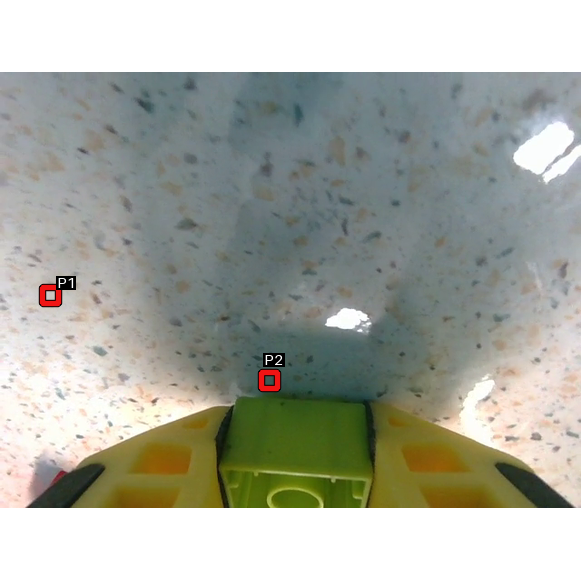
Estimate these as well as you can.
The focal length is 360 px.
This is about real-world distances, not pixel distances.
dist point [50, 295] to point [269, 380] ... 61mm
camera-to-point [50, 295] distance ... 90mm
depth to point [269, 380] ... 93mm
